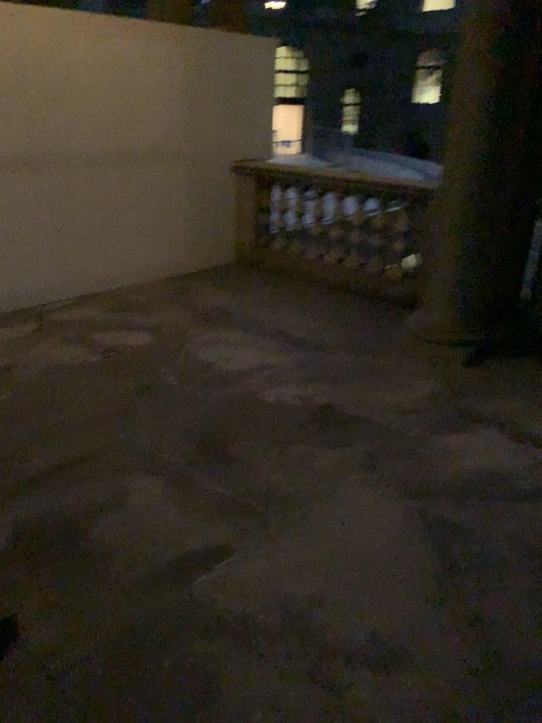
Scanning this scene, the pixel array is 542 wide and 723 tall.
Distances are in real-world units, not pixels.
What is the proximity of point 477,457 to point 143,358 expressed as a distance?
2.12 meters

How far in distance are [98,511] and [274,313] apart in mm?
2567

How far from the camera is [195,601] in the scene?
2.01 meters

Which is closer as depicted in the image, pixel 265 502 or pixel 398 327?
pixel 265 502

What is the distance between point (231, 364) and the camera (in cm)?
382

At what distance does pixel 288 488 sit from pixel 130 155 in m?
3.42

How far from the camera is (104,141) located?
4.75 metres

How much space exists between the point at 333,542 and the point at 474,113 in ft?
8.81

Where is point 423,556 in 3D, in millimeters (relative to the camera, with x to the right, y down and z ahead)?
(579, 764, 2256)

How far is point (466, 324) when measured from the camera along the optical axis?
4.13 meters

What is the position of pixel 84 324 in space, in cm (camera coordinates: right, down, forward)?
(-137, -21, 441)

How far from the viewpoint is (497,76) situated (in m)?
3.44

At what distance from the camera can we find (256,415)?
127 inches

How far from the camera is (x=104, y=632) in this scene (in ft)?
6.13

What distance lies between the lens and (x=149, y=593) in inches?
80.0

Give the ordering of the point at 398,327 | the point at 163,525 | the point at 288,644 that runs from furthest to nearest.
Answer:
1. the point at 398,327
2. the point at 163,525
3. the point at 288,644

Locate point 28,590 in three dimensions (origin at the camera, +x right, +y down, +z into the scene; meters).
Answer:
(-0.81, 0.79, 2.01)

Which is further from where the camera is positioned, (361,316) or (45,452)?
(361,316)

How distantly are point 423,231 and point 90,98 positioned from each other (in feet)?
8.97

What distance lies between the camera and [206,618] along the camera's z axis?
6.36 ft

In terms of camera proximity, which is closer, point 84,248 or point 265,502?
point 265,502

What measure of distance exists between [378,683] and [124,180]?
4284 millimetres

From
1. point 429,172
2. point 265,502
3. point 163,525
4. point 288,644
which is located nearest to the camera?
point 288,644
